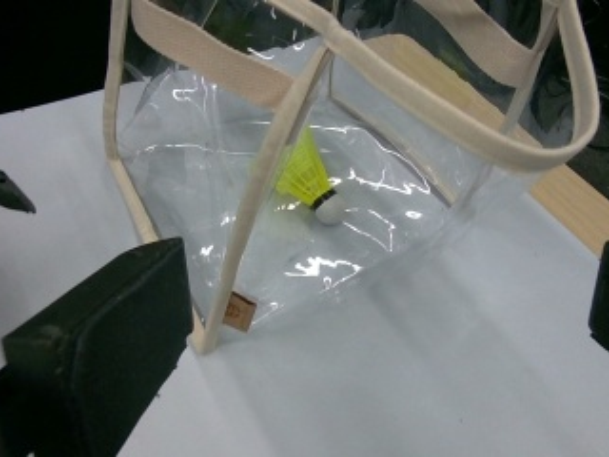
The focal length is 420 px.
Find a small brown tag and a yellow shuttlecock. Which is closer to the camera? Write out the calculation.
Small brown tag: at (238, 315), depth ≈ 25.7 cm
Yellow shuttlecock: at (303, 183), depth ≈ 33.6 cm
Comparison: 25.7 < 33.6
Closer: small brown tag
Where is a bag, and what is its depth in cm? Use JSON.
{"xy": [339, 122], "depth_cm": 42.3}
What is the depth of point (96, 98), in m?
0.40
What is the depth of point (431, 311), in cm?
31.3
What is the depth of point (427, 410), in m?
0.27
